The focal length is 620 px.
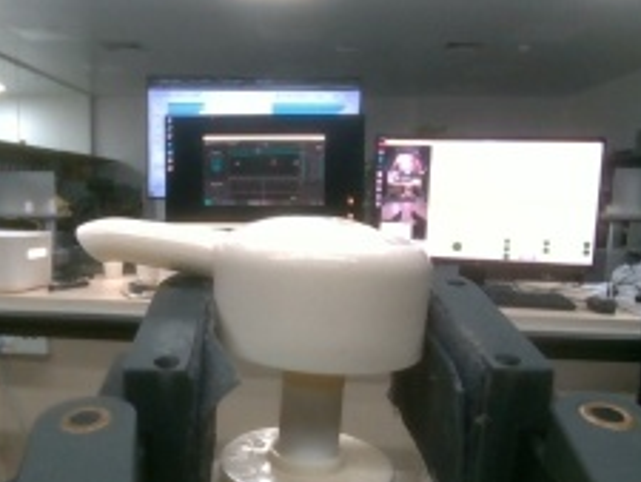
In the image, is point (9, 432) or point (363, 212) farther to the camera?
point (363, 212)

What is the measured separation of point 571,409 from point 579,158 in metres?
1.76

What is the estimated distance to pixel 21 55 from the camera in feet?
15.42

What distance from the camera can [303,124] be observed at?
6.012 ft

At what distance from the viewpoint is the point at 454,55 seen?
4.50m

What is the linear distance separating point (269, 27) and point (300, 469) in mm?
4676

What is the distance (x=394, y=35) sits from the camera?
445.5 cm

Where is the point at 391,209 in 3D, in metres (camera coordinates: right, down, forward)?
(0.192, -0.085, 1.755)

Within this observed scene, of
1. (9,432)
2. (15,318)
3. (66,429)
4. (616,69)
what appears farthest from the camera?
(616,69)

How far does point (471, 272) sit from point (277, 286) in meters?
1.73

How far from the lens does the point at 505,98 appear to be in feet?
15.37

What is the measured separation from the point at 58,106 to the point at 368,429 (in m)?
4.14

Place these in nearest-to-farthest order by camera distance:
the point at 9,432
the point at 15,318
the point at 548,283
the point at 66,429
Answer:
1. the point at 66,429
2. the point at 15,318
3. the point at 9,432
4. the point at 548,283

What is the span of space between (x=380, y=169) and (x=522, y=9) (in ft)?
9.85

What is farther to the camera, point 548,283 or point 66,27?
point 66,27

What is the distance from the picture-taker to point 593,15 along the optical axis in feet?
13.73

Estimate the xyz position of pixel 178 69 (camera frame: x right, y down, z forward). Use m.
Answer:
(-1.109, -1.321, 4.778)

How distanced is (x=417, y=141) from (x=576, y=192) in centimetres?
43.4

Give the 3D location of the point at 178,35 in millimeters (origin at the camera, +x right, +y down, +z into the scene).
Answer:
(-1058, -1512, 4567)

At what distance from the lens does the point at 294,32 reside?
4.49 metres

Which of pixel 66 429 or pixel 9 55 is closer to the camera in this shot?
pixel 66 429

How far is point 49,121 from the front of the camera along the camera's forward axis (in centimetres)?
476.2

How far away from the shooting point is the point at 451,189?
1730 millimetres
